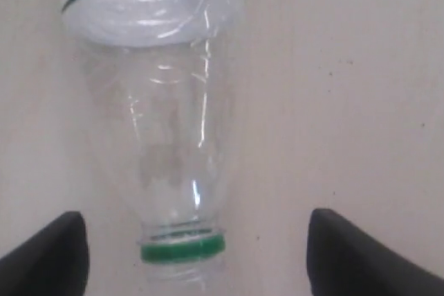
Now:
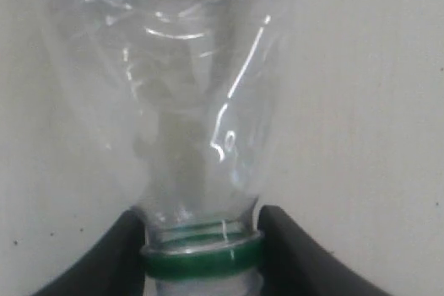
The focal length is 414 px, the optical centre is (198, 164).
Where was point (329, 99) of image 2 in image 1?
[250, 130]
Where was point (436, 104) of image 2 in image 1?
[330, 127]
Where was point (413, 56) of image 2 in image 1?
[309, 93]
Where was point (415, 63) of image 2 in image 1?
[312, 98]
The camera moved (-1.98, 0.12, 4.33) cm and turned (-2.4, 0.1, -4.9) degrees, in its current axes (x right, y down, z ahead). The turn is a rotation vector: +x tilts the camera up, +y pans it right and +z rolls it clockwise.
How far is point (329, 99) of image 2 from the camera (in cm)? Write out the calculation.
In image 1: (250, 130)
Lens distortion: small
With the camera's turn undone = (250, 130) rotated by (2.4, -0.1, 4.9) degrees = (253, 117)
Shift in x = 253 - 329 = -76 px
Pixels from centre = 253 - 198 = 55 px
Depth = (focal length * move right - pixels from centre * move ahead) / shift = (414 * (-1.98) - 55 * 4.33) / (-76) = (-819.72 - 238.15) / (-76) = -1057.87 / (-76) = 13.9 cm
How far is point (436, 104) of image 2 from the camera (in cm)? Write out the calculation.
In image 1: (330, 127)
Lens distortion: small
With the camera's turn undone = (330, 127) rotated by (2.4, -0.1, 4.9) degrees = (333, 121)
Shift in x = 333 - 436 = -103 px
Pixels from centre = 333 - 198 = 135 px
Depth = (focal length * move right - pixels from centre * move ahead) / shift = (414 * (-1.98) - 135 * 4.33) / (-103) = (-819.72 - 584.55) / (-103) = -1404.27 / (-103) = 13.6 cm
